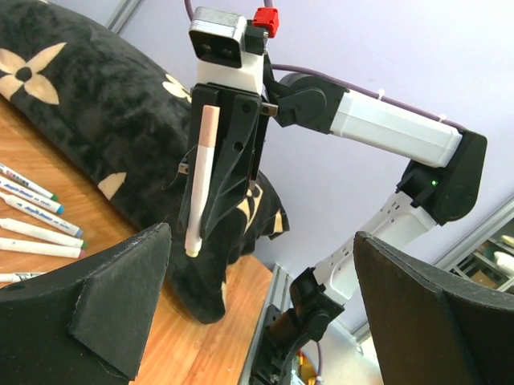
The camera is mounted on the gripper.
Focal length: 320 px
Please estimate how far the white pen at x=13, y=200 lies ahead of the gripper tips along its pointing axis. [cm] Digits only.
15.2

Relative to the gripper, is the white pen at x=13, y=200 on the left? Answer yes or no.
yes

